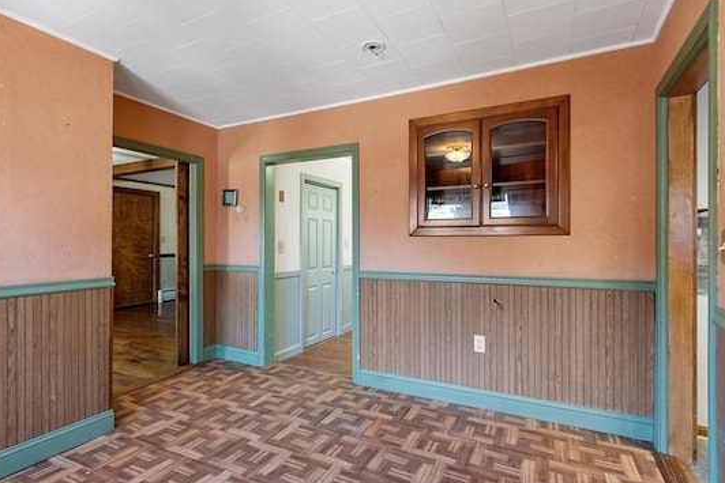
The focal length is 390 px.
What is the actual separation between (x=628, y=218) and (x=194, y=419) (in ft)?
10.4

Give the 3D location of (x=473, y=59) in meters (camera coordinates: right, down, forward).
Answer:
(0.74, -1.23, 2.70)

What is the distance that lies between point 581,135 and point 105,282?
10.7 ft

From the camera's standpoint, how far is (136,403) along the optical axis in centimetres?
287

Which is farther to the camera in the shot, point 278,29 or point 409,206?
point 409,206

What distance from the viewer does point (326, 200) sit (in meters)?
4.94

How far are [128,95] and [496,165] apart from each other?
3029 millimetres

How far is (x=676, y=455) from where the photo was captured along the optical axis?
2.34 metres

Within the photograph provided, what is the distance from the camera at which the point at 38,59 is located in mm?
2089

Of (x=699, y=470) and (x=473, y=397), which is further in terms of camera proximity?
(x=473, y=397)

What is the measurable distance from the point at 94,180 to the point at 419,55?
2250mm

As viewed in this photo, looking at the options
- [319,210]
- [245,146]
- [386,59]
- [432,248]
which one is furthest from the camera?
[319,210]

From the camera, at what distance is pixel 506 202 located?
9.57 ft

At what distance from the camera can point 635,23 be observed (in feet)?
7.67

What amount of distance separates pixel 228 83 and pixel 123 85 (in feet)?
2.72

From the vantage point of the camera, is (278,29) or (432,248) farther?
(432,248)

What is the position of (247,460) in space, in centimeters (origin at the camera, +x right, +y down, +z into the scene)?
(-66, 125, 217)

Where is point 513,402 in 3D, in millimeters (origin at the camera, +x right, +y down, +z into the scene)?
(1061, 1148, 2871)

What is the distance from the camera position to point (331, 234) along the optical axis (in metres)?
5.06

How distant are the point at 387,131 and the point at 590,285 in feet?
6.13

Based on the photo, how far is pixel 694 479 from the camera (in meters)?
2.16

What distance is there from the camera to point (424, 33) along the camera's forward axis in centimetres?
235

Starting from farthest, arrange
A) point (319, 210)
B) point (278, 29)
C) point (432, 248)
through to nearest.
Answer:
1. point (319, 210)
2. point (432, 248)
3. point (278, 29)
